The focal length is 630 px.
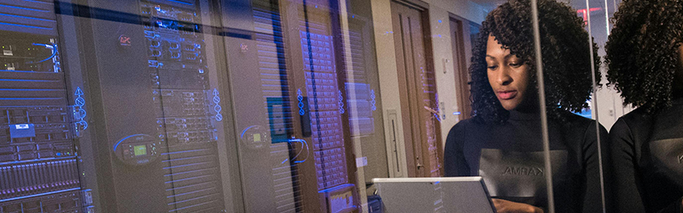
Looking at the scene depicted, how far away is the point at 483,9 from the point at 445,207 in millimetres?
232

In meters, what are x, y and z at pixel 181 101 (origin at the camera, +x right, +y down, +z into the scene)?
(-0.11, 0.00, 0.45)

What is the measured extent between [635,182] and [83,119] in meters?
1.01

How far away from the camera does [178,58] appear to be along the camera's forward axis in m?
0.47

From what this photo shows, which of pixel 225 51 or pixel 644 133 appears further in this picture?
pixel 644 133

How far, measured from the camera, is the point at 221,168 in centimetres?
43

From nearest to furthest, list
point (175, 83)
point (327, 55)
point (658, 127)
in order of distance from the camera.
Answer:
point (327, 55) → point (175, 83) → point (658, 127)

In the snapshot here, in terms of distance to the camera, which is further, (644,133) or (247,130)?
(644,133)

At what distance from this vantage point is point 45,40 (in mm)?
500

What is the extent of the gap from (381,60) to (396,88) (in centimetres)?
3

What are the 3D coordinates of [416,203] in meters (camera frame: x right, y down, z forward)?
(0.05, 0.06, 0.40)

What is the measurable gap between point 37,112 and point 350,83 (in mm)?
282

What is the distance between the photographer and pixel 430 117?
43cm

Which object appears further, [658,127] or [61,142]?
[658,127]

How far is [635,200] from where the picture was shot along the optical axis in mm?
1132

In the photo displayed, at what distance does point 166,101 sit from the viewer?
0.46 m

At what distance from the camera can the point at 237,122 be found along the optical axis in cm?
39

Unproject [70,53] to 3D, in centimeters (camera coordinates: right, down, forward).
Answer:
(-19, -4, 49)

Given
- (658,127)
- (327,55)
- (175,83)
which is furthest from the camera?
(658,127)

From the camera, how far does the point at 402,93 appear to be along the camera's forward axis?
0.38 metres

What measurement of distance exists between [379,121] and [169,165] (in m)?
0.18

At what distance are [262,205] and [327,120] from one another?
0.10 metres

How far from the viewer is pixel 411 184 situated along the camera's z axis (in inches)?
15.6
